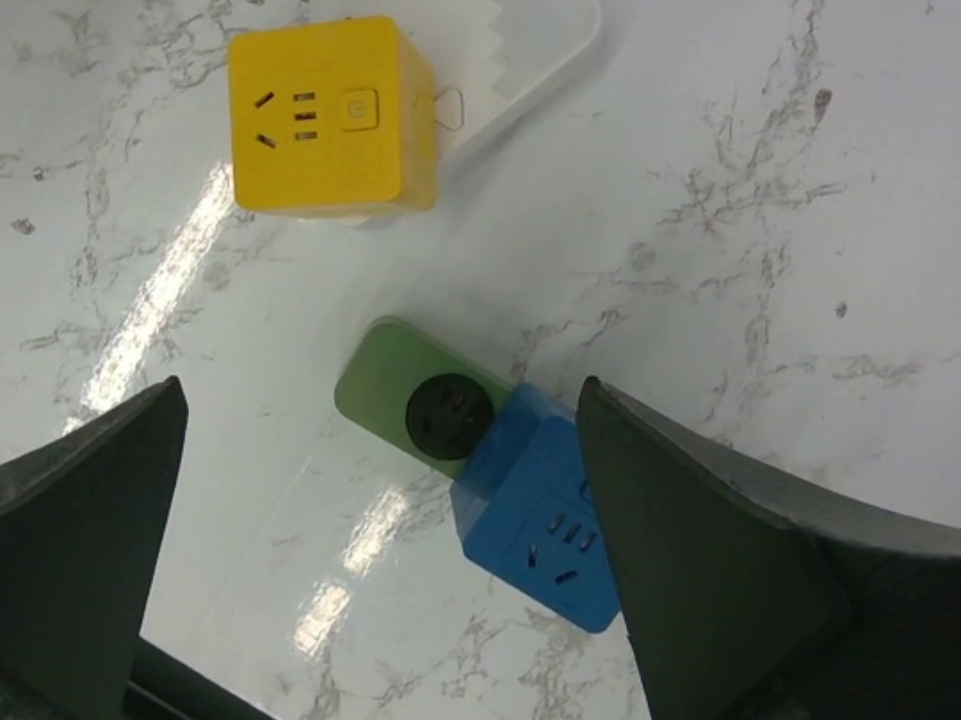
Q1. Is the plug at x=543, y=516 on the left or right of the gripper as seen in the photo?
1. right
2. left
A1. 1

Q2. Say how far the tool tip is from the yellow block at x=333, y=116.
1. 112 millimeters
2. 207 millimeters
A2. 1

Q3. Along the gripper's pointing direction, how far is the fingertip plane from the green power strip at x=378, y=379?
1. 137 millimeters
2. 54 millimeters
3. 218 millimeters
4. 86 millimeters
A3. 4

